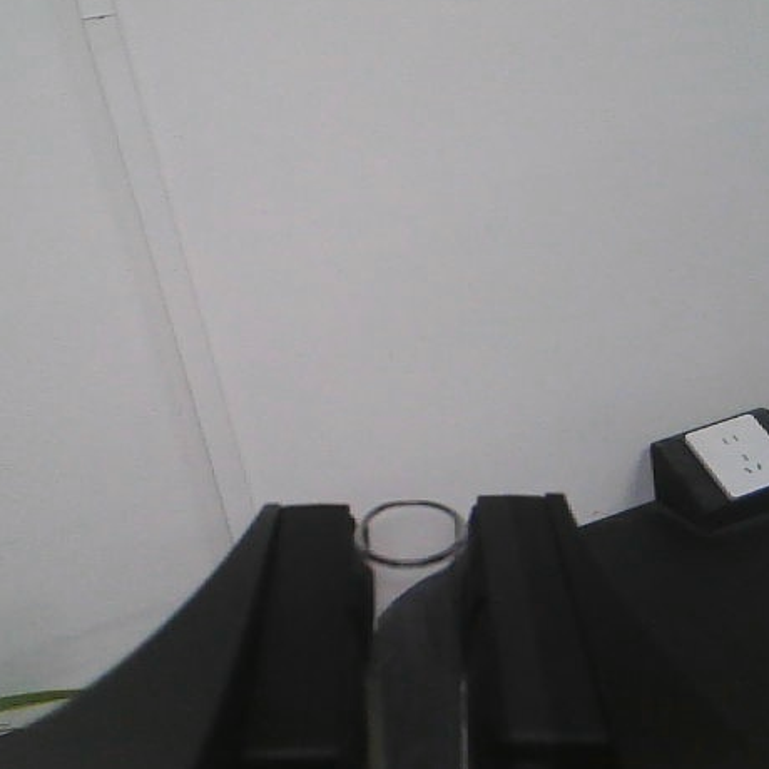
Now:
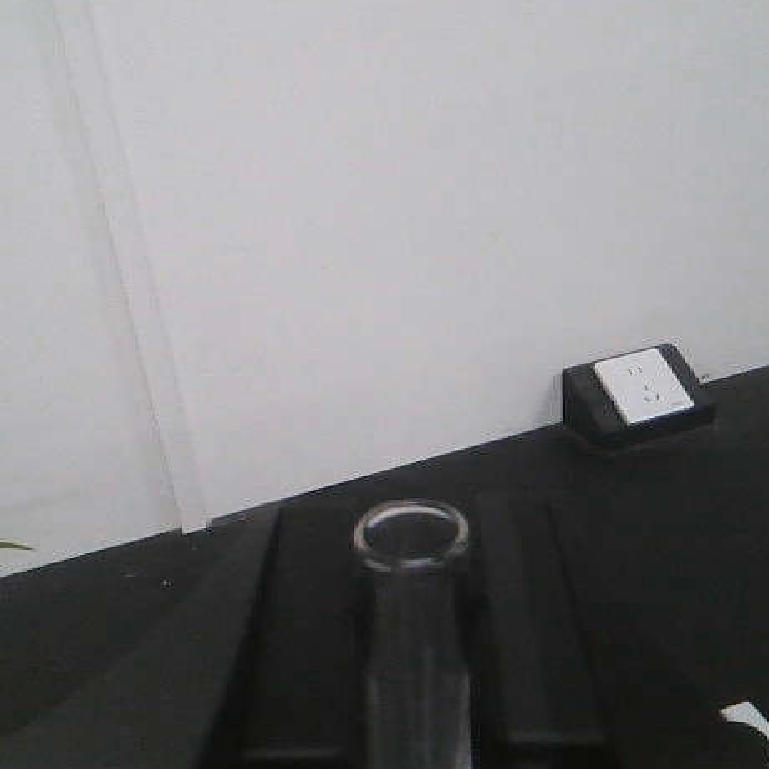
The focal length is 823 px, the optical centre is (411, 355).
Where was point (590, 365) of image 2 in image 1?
[681, 436]
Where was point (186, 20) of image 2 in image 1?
[238, 120]
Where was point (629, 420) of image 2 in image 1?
[730, 494]
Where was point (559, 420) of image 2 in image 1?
[652, 498]
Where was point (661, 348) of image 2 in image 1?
[755, 413]
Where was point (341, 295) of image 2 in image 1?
[411, 382]
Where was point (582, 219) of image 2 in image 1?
[656, 284]
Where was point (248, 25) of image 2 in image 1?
[300, 119]
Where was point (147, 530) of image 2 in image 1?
hidden
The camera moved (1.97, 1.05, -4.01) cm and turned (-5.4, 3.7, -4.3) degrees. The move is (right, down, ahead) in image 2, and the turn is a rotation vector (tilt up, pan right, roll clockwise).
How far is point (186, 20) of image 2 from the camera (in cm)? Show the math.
In image 1: (238, 120)
Lens distortion: small
Without the rotation = (238, 120) rotated by (5.4, -3.7, 4.3) degrees = (197, 14)
Parallax in x = 197 - 186 = 11 px
Pixels from centre = 197 - 411 = -214 px
Depth = (focal length * move right - pixels from centre * move ahead) / parallax = (823 * 1.97 - (-214) * (-4.01)) / 11 = (1621.31 - 858.14) / 11 = 763.17 / 11 = 69.4 cm
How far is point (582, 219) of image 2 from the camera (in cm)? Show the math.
In image 1: (656, 284)
Lens distortion: small
Without the rotation = (656, 284) rotated by (5.4, -3.7, 4.3) degrees = (609, 224)
Parallax in x = 609 - 582 = 27 px
Pixels from centre = 609 - 411 = 198 px
Depth = (focal length * move right - pixels from centre * move ahead) / parallax = (823 * 1.97 - 198 * (-4.01)) / 27 = (1621.31 - (-793.98)) / 27 = 2415.29 / 27 = 89.5 cm
